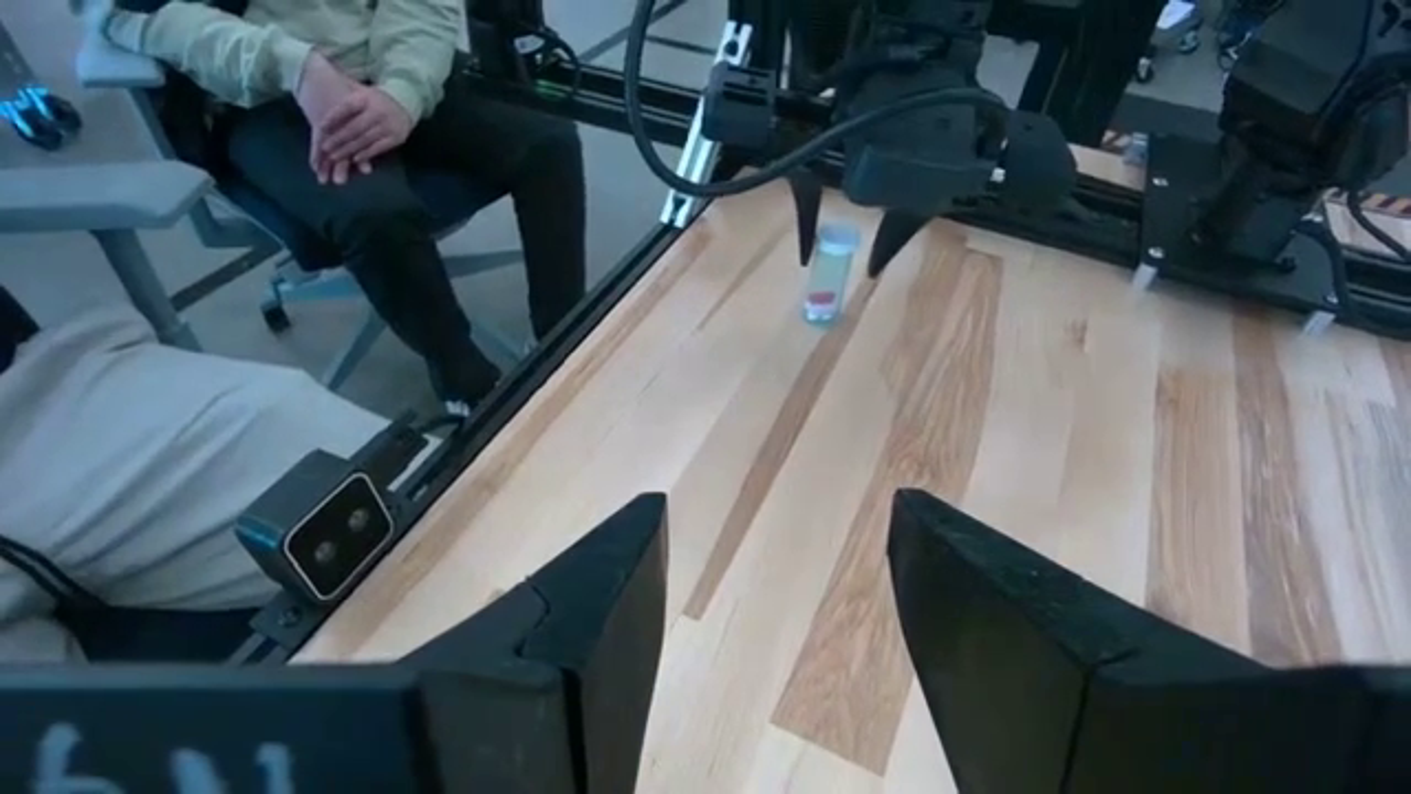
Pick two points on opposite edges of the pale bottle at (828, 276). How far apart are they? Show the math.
Real size ≈ 6.6 cm
Endpoints: (817, 325), (841, 222)
Size in the image = sqrt((841 - 817)^2 + (325 - 222)^2) = 106 px
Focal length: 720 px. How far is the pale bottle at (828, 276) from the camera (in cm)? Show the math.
Distance from the camera = focal length * real size / size in the image = 720 * 6.6 / 106 = 44.8 cm
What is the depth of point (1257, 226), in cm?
46.0
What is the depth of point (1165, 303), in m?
0.482
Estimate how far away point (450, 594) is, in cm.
31.3
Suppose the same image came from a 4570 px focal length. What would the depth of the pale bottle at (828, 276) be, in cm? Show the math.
Distance from the camera = focal length * real size / size in the image = 4570 * 6.6 / 106 = 284.5 cm
